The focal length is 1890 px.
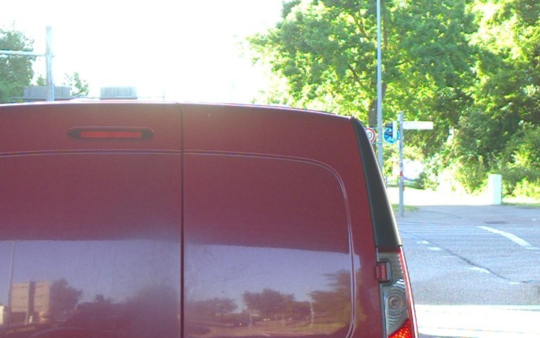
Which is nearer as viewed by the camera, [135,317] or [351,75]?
[135,317]

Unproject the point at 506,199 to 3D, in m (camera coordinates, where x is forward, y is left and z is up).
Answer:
(72.04, -8.97, -1.15)

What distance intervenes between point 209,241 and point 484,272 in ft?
83.1

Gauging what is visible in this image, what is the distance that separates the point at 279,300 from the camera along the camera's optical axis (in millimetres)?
5104

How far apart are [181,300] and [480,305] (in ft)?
59.6

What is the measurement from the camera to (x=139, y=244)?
5.08m

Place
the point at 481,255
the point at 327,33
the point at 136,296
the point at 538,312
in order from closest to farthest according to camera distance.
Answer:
the point at 136,296 < the point at 538,312 < the point at 481,255 < the point at 327,33

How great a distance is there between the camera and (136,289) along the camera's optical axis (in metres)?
5.05

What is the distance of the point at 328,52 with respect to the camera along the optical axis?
7789 cm

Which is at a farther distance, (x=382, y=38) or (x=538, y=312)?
(x=382, y=38)

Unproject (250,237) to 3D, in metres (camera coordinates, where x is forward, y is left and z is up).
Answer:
(5.10, 0.05, -0.18)

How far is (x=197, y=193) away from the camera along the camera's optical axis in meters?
5.12

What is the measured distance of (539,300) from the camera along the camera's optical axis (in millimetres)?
24173

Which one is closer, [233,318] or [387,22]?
[233,318]

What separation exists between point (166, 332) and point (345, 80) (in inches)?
2816

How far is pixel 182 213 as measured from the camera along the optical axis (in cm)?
513

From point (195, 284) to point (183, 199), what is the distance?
23 centimetres

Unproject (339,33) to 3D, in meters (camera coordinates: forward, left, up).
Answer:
(72.55, -2.66, 5.15)

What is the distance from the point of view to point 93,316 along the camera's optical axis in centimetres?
504

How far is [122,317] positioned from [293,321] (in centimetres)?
46

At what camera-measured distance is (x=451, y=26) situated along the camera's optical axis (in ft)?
236

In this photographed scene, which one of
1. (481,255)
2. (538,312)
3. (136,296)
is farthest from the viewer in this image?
(481,255)

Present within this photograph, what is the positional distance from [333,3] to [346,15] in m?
1.12
